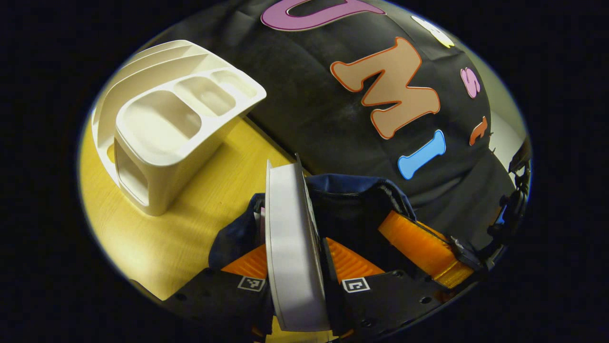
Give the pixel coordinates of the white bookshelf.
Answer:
[171, 128]

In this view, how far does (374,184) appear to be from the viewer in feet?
0.457

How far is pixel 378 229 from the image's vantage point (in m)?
0.143

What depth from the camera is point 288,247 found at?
103 mm

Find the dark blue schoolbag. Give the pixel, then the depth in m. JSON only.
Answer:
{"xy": [355, 197], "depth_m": 0.151}

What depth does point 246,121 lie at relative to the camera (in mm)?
466

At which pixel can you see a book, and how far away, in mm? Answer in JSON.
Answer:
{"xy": [291, 224], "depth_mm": 117}

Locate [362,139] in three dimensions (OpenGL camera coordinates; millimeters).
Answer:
(195, 133, -465)

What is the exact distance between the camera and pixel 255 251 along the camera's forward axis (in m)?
0.109

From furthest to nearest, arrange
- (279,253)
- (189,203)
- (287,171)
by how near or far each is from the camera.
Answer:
(189,203)
(287,171)
(279,253)

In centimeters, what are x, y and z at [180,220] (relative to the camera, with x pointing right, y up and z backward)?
(-19.9, -8.3, -17.5)

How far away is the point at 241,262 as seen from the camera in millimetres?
89

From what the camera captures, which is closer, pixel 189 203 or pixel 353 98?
pixel 189 203

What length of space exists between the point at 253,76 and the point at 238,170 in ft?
1.037

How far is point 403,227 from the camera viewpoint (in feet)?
0.378

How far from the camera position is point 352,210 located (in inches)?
6.23

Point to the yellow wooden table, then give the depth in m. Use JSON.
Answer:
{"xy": [190, 224], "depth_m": 0.187}

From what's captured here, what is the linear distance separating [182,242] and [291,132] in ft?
1.489

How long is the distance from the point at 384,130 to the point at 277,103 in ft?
1.161

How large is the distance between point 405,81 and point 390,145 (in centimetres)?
26.5

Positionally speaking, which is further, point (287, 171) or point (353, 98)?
point (353, 98)
